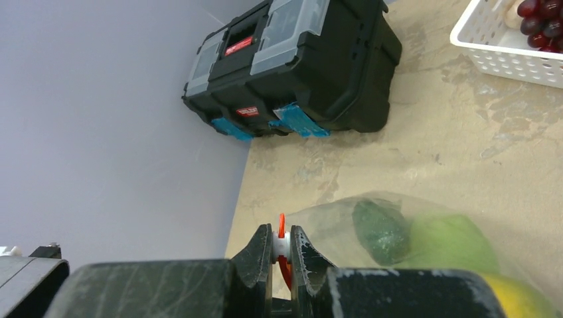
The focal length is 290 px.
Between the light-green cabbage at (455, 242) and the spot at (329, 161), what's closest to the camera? the light-green cabbage at (455, 242)
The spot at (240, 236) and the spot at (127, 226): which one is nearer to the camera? the spot at (127, 226)
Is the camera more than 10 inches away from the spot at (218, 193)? yes
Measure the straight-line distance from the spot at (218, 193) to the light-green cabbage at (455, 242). 20.8 inches
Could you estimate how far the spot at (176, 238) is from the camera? 25.5 inches
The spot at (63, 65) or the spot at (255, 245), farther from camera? the spot at (63, 65)
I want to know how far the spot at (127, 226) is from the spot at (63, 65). 12.9 inches
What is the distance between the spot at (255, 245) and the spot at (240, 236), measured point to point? 23.2 inches
